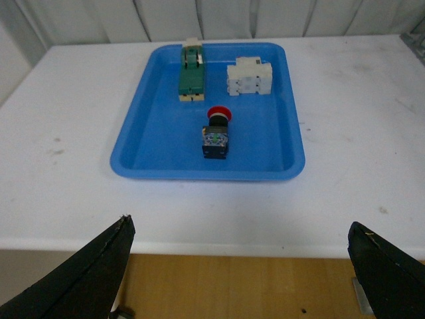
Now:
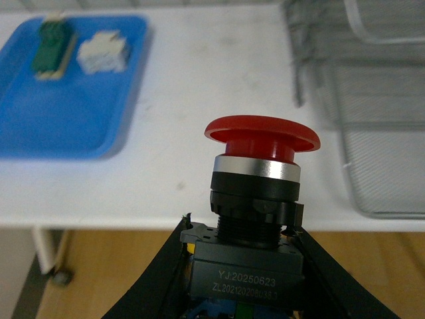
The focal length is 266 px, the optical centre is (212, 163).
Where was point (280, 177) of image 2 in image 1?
out of view
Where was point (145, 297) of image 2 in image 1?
on the gripper
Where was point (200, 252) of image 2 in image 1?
moved
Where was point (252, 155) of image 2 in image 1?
moved
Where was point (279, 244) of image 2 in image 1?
on the gripper
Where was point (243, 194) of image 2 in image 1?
moved
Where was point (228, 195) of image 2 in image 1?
moved
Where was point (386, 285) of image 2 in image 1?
out of view
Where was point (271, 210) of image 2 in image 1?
moved
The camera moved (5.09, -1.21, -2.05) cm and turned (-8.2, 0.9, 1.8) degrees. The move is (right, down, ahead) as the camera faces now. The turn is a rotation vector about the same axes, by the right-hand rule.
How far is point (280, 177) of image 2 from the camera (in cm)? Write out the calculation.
In image 1: out of view, so can't triangulate
Estimated depth ≈ 7.8 cm
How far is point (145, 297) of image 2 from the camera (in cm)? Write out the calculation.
In image 1: it moves with the camera, so can't triangulate
Estimated depth ≈ 6.3 cm
